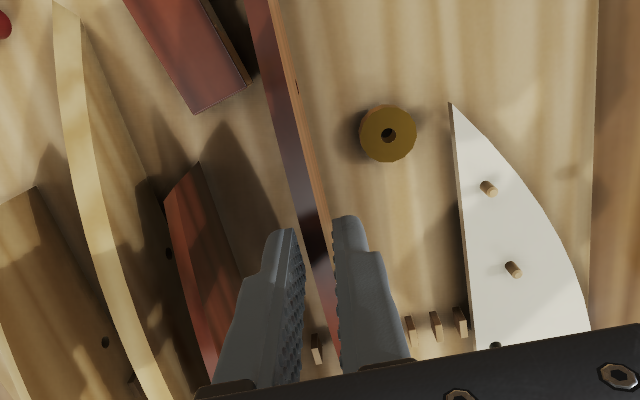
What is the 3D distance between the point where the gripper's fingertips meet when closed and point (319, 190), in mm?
26

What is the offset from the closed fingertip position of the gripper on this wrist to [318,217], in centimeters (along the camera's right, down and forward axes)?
(0.0, -1.1, -1.3)

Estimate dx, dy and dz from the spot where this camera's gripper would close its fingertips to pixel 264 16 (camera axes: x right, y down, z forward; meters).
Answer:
(-0.017, -0.075, -0.028)

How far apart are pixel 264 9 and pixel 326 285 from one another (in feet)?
0.323

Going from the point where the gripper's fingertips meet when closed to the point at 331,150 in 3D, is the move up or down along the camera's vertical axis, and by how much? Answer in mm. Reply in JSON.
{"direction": "up", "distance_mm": 41}

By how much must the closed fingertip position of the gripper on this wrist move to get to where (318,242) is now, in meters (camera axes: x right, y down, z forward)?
(0.000, -0.002, -0.008)

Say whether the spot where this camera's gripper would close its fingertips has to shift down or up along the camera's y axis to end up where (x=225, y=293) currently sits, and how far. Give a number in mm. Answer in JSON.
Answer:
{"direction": "down", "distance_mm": 26}

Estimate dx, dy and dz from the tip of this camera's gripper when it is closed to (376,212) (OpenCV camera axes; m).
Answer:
(0.029, -0.011, 0.047)

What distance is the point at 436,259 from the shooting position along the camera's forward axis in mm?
209

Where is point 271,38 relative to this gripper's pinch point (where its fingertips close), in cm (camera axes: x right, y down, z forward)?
(-1.5, -6.8, -2.8)

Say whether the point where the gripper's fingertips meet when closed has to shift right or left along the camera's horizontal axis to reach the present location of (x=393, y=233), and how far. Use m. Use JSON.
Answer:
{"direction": "right", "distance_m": 0.038}

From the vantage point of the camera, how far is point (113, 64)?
171mm

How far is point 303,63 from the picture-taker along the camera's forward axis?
6.74 inches

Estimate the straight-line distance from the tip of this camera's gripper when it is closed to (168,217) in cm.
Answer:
6.2

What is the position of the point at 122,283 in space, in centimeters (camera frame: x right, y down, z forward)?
(-7.8, 3.3, 15.6)

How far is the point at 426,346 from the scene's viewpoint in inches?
9.14

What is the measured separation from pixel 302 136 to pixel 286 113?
0.54 inches

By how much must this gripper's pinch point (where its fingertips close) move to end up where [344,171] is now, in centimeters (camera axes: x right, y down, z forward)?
(1.2, -3.1, 3.9)

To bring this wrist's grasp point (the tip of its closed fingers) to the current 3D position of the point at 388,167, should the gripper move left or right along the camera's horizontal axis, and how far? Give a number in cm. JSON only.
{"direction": "right", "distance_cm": 3.3}
